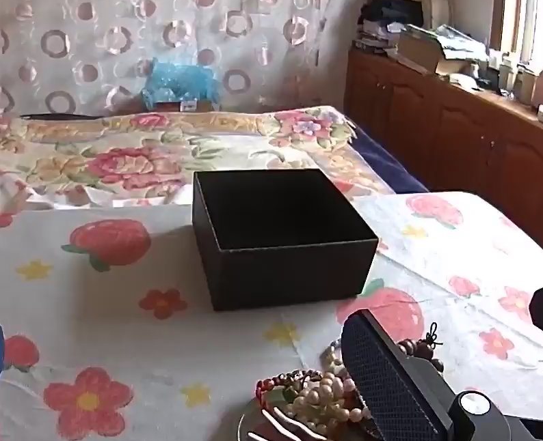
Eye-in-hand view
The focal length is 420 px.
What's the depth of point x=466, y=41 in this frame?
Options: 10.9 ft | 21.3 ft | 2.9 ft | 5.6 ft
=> 5.6 ft
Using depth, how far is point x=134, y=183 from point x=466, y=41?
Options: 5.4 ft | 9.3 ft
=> 5.4 ft
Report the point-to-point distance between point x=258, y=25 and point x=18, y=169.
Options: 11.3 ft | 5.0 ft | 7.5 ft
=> 5.0 ft
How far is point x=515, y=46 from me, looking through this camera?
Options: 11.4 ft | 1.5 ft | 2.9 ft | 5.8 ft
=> 5.8 ft
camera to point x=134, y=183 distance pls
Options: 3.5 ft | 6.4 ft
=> 3.5 ft
